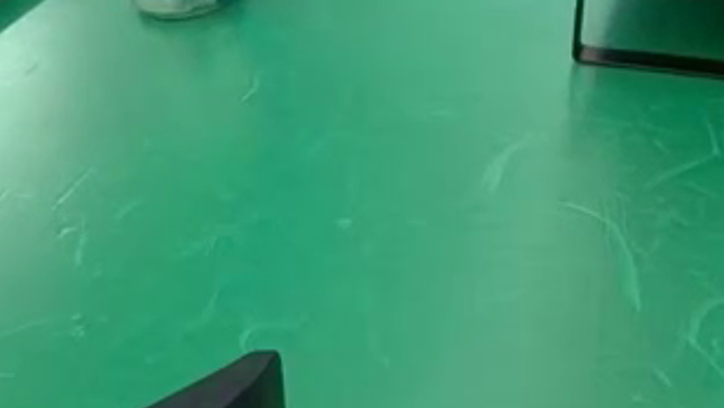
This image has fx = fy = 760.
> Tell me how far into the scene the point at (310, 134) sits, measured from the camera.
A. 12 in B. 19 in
A
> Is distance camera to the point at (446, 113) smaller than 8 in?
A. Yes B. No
B
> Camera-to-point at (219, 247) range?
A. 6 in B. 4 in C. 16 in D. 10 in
D
